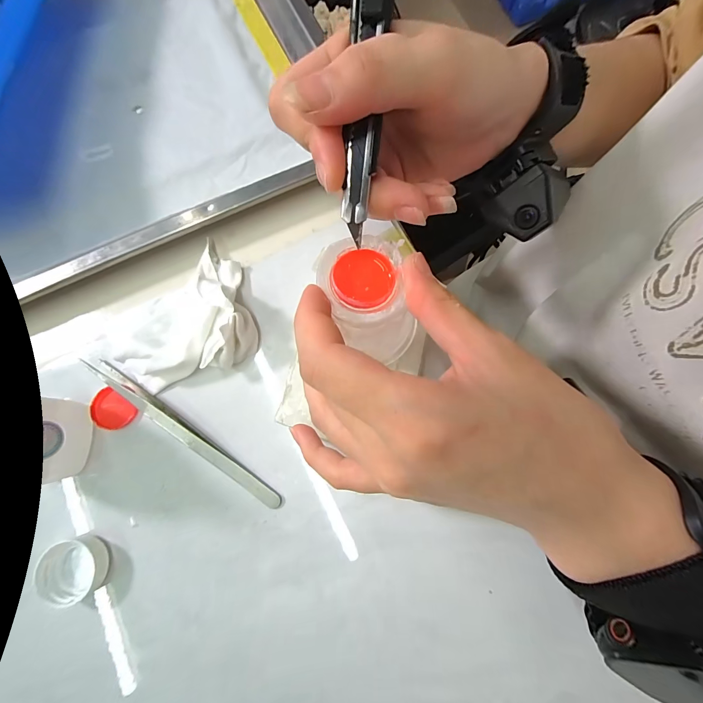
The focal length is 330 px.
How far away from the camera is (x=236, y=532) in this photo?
17.9 cm

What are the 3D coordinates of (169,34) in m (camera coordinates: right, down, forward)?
(-0.140, -0.245, 0.257)

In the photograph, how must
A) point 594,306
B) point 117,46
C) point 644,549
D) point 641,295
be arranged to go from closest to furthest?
point 644,549 < point 641,295 < point 594,306 < point 117,46

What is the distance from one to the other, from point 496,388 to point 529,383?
1.3cm

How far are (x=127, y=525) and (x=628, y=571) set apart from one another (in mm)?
225

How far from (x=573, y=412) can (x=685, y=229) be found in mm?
152

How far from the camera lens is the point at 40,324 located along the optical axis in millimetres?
203

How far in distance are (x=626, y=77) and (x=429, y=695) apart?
372mm

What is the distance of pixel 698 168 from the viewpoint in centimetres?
17.7

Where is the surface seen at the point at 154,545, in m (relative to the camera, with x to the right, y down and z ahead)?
(-0.105, 0.103, 0.177)

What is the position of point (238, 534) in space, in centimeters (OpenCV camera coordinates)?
(-6.1, 9.8, 17.9)

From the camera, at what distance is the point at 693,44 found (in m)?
0.190

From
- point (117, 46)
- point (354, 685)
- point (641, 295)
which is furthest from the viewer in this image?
point (117, 46)

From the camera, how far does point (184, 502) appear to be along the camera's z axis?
0.601 ft

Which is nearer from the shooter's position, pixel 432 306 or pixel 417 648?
pixel 432 306

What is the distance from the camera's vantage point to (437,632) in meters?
0.165

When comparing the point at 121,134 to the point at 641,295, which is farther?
the point at 121,134

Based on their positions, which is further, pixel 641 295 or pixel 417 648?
pixel 641 295

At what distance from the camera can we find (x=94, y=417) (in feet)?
0.631

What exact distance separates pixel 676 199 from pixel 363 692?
12.20 inches

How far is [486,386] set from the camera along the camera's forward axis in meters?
0.106

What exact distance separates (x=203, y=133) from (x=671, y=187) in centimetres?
29.6

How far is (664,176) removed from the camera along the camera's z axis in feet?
0.640
